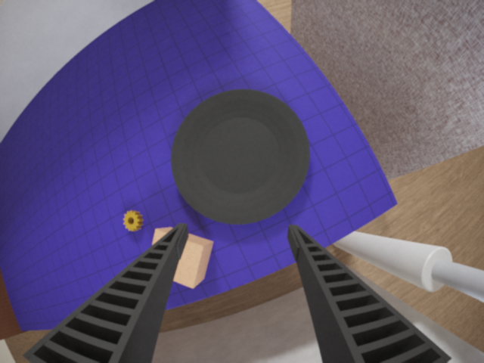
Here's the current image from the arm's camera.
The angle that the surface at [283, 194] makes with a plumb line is 69 degrees.
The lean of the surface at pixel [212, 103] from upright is 69 degrees.
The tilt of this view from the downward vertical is 12 degrees.
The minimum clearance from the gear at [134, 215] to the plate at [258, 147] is 99 millimeters.
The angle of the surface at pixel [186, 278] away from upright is 90 degrees.
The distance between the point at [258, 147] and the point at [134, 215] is 260 millimeters.
